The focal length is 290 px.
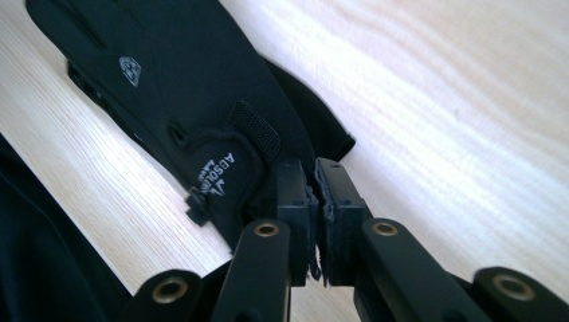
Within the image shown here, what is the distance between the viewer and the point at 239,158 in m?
0.147

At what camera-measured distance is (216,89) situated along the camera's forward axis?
15.3 cm

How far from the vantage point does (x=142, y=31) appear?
0.168 meters

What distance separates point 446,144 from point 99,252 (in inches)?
8.88

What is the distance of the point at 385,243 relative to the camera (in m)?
0.064

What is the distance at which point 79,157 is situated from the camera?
0.195 meters

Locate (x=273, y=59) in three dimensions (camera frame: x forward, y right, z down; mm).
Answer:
(201, -8, -70)

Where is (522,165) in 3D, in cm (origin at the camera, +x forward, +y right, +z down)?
(17.5, 14.5, 0.3)

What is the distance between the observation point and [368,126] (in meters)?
0.186

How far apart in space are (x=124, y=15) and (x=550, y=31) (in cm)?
27.2

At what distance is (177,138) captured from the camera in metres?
0.163

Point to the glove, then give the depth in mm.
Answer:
[175, 86], 163 mm

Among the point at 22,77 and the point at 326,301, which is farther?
the point at 22,77

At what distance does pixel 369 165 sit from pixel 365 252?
122mm

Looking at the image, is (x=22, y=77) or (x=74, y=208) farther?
(x=22, y=77)

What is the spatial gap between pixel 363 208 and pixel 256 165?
0.077 meters

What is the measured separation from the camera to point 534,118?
18.1 cm

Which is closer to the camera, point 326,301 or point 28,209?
point 326,301
